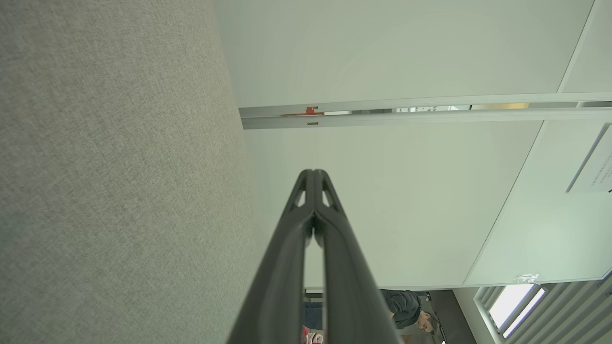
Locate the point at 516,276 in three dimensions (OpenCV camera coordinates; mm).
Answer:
(1071, 586, 1150)

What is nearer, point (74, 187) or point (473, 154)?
point (74, 187)

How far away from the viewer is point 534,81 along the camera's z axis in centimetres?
65.9

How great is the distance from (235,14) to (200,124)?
1.590 feet

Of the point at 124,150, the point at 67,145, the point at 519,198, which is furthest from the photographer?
the point at 519,198

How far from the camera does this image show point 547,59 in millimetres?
625

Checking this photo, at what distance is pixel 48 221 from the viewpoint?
12.2 cm

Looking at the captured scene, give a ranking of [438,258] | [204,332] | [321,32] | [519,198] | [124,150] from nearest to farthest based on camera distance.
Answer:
[124,150]
[204,332]
[321,32]
[519,198]
[438,258]

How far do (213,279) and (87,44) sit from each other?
268 mm

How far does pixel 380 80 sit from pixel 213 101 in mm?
528

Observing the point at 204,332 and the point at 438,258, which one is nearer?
the point at 204,332

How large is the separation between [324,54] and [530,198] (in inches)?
38.25

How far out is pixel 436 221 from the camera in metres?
0.980

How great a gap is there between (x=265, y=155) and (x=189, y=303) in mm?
628

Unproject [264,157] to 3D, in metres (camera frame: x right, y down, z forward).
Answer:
(-0.154, -0.021, 0.848)

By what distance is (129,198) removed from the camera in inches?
6.87

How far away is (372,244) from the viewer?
1082mm

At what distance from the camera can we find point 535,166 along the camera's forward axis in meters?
0.812

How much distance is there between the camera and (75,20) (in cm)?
13.6

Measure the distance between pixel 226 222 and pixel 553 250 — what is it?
58.51 inches

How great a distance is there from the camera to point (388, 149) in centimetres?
80.9

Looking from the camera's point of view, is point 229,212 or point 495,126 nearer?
point 229,212

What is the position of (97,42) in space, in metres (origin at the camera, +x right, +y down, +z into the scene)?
(-0.143, -0.083, 0.151)
